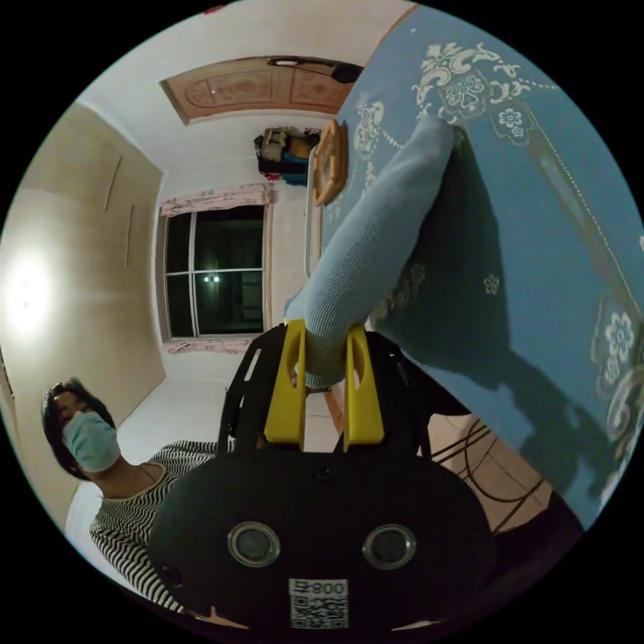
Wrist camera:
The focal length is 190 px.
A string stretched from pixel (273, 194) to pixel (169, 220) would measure 2.3 m.
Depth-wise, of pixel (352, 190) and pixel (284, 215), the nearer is pixel (352, 190).
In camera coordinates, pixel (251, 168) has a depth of 2.6 m.
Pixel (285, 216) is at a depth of 3.0 m.
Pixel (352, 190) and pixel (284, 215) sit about 2.9 m from each other.
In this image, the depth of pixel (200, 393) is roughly 3.1 m.
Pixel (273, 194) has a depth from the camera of 2.8 m.
